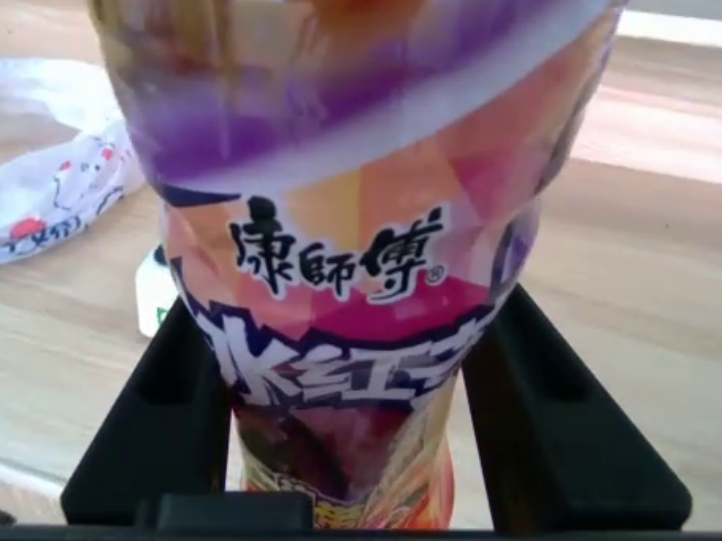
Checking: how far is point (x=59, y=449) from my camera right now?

Approximately 28.3 centimeters.

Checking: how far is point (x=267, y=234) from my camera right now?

Approximately 6.3 centimeters.

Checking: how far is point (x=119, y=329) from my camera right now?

Approximately 35.3 centimeters.

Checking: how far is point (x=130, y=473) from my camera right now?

Approximately 6.9 centimeters.

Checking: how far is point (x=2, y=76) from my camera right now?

Approximately 49.5 centimeters.

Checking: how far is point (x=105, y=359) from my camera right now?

Approximately 33.3 centimeters.

